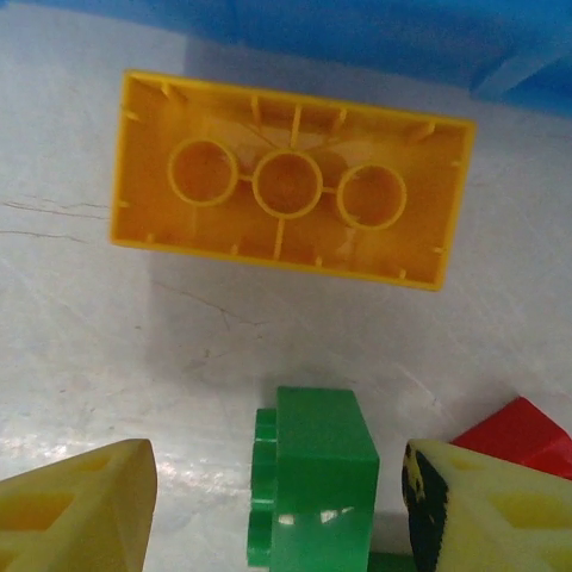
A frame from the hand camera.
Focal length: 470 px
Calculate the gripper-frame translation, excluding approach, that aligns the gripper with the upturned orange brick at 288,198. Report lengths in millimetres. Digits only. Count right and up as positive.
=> (2, 45)
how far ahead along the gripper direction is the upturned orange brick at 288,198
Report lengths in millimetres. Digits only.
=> 32
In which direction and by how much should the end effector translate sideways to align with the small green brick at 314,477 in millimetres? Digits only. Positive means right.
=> 7
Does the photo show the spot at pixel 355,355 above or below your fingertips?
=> above
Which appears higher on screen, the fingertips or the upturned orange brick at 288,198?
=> the upturned orange brick at 288,198
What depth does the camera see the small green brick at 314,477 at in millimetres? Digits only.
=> 86
